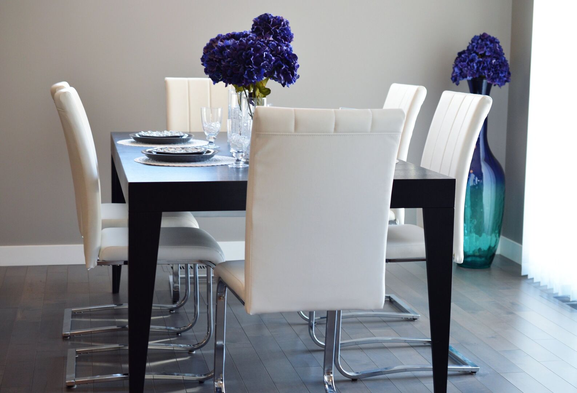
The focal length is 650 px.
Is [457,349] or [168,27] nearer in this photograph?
[457,349]

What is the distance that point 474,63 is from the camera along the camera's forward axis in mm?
3842

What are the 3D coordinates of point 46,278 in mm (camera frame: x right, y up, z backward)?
(-1336, -454, -3602)

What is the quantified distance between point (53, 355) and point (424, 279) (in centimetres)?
205

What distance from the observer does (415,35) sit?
4145 mm

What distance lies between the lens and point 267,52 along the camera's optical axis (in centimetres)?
221

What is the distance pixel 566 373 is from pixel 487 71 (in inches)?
76.1

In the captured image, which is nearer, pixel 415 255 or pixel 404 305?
pixel 415 255

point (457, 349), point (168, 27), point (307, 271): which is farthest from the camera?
point (168, 27)

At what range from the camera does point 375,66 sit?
4.13m

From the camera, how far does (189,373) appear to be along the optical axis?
8.06 ft

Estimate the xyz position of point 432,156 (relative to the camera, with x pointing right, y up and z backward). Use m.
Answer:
(0.62, 0.17, -2.83)

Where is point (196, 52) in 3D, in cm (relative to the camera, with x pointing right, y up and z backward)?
(-55, 86, -390)

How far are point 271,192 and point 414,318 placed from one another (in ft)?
5.10

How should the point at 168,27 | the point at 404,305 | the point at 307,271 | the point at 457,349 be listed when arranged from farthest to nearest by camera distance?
the point at 168,27 > the point at 404,305 > the point at 457,349 > the point at 307,271

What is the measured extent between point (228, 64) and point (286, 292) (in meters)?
0.83

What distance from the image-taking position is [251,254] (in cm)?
186

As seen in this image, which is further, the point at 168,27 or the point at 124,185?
the point at 168,27

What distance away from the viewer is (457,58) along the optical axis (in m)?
3.96

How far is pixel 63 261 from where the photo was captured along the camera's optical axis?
3.88 meters

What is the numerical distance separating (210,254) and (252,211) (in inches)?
20.5

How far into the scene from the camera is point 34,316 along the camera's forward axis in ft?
9.86

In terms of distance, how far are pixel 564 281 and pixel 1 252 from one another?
315cm
